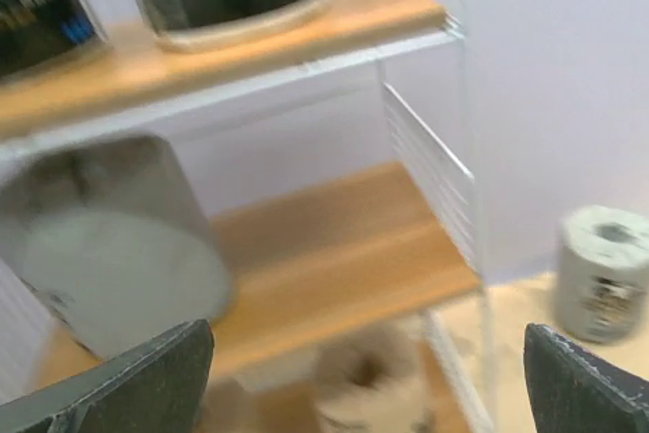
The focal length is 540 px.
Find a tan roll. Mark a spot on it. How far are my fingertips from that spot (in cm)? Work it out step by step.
Where the fingertips would meet: at (365, 337), depth: about 14.8 cm
Tan roll: at (372, 388), depth: about 44.6 cm
Forward = object depth - fingertip depth = 44.6 - 14.8 = 29.8 cm
Right of the fingertips: about -1.0 cm
Down from the fingertips: about 9.1 cm
Total distance = sqrt(forward^2 + right^2 + down^2) = sqrt(29.8^2 + (-1.0)^2 + 9.1^2) = 31.2 cm
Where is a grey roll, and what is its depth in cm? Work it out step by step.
Position in the image: (612, 249)
Edges: (594, 340), (617, 210)
Size in the image = sqrt((617 - 594)^2 + (340 - 210)^2) = 132 px
True size: about 14.5 cm
Distance = focal length * true size / size in the image = 540 * 14.5 / 132 = 59.3 cm
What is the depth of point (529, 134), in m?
0.605
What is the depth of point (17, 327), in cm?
35.4
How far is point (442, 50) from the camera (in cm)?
53.7
